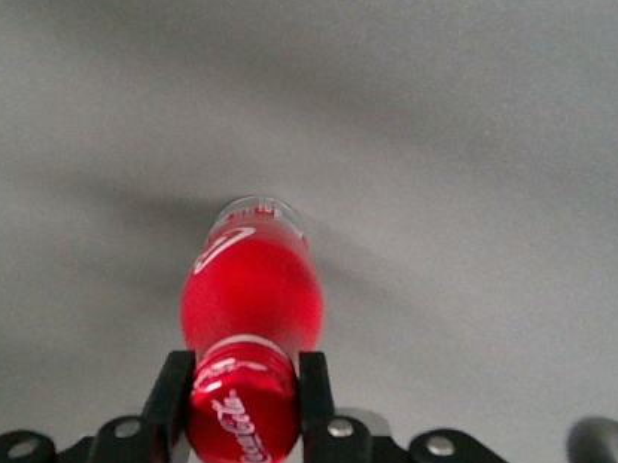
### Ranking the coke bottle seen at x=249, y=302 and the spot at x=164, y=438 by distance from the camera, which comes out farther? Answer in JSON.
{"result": "coke bottle seen at x=249, y=302"}

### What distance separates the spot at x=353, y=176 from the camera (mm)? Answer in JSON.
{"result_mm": 307}

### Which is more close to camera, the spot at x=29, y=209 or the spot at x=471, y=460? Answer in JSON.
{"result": "spot at x=471, y=460"}

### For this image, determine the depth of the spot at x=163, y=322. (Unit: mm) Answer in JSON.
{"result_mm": 315}

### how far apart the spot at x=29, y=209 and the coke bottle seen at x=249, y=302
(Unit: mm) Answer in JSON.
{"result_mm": 183}

